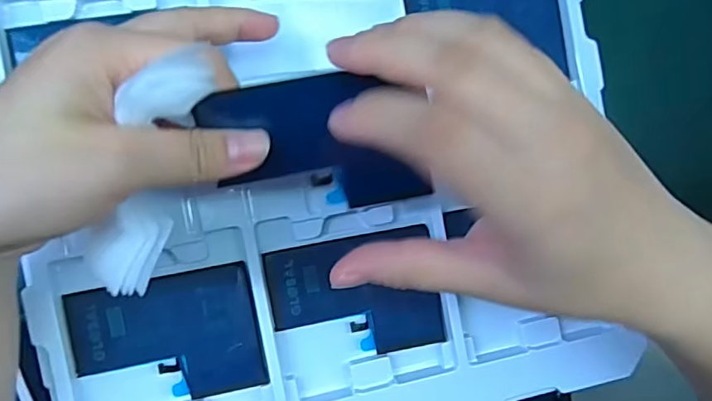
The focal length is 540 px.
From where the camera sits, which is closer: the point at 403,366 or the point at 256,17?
the point at 256,17

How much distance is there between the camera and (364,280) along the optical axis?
8.10 inches

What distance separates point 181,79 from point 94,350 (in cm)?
16.3

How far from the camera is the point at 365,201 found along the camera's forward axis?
0.796 ft

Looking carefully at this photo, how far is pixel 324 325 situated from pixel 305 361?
0.022m

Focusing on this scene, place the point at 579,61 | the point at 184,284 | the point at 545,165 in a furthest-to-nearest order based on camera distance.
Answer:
the point at 579,61, the point at 184,284, the point at 545,165

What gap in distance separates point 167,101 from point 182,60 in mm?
16

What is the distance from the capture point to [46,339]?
265 mm

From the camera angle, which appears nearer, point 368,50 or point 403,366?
point 368,50

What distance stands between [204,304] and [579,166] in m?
0.196

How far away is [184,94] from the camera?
184mm

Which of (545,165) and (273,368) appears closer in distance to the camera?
(545,165)

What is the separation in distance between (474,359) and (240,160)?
0.589ft

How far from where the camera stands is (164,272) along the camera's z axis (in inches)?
10.81

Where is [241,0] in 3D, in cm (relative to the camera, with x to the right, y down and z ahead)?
(-6.0, -10.5, 28.5)

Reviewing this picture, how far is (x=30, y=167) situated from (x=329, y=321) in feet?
0.564

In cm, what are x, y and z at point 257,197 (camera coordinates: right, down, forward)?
(-5.1, -0.1, 27.9)

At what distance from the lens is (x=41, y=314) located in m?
0.264

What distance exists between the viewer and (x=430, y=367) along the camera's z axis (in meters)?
0.303

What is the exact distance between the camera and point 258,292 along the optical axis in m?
0.280

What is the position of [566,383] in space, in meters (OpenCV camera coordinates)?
(0.119, 0.103, 0.307)

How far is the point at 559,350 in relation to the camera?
308 millimetres

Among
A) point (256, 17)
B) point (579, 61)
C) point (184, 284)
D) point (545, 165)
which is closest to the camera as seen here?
point (545, 165)
